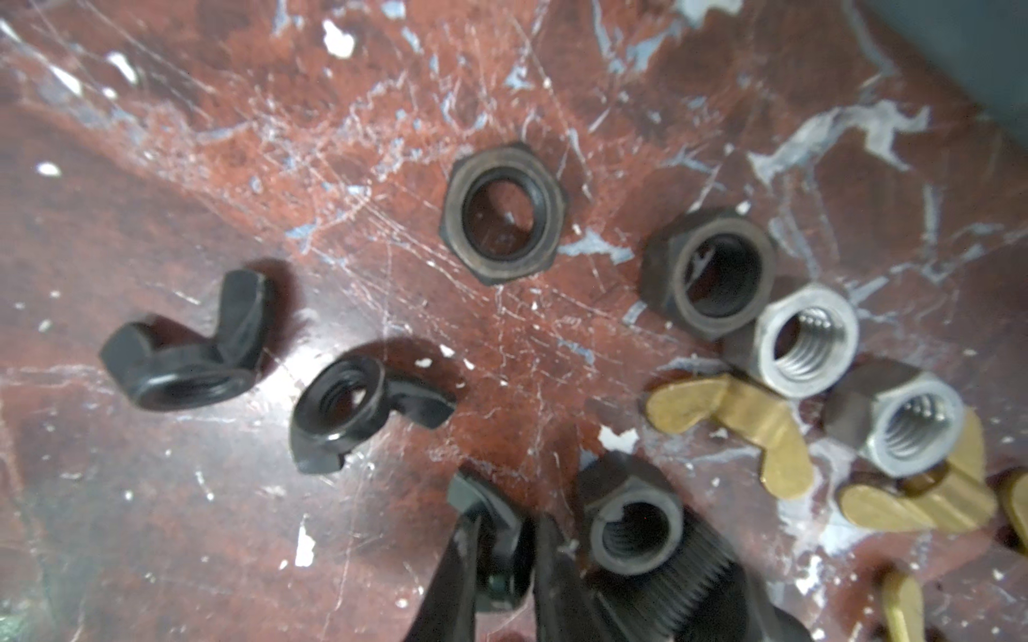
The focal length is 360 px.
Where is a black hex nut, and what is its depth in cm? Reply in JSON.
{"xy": [708, 257], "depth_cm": 8.7}
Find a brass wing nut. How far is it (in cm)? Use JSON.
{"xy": [751, 411], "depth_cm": 8.3}
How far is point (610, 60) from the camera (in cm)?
7.7
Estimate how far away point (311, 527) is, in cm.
9.5
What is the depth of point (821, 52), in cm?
7.9
